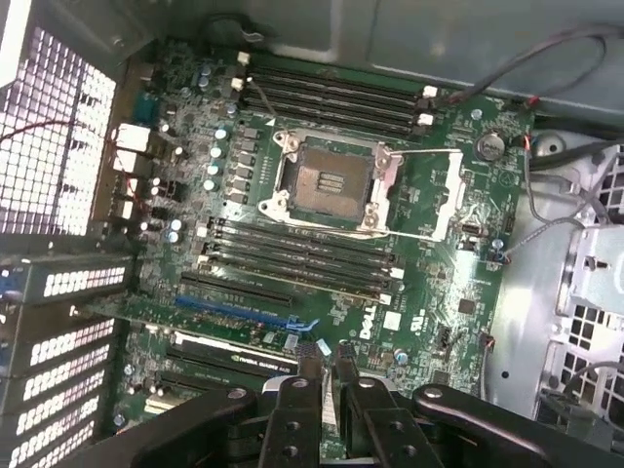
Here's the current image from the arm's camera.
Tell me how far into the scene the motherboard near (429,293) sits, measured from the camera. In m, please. 0.295
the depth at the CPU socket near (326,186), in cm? 29.9
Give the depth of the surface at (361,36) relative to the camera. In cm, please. 25.6
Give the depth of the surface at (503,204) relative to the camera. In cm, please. 29.2
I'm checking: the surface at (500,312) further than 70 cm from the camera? No.
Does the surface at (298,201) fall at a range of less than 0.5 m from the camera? Yes.
